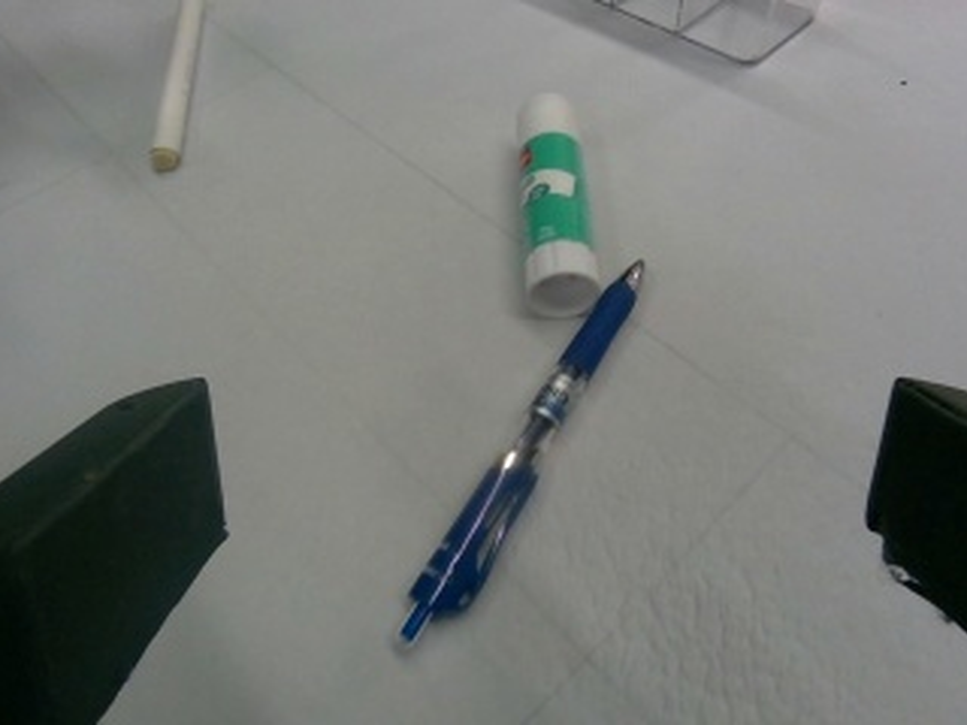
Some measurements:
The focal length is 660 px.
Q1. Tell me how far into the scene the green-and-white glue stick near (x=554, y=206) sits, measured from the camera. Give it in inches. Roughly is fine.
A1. About 9in

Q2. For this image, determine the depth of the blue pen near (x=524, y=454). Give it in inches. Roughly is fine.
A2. About 8in

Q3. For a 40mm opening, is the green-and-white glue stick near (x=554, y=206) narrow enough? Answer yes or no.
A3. Yes

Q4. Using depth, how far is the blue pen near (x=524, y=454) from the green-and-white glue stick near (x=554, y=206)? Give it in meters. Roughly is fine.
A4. About 0.09m

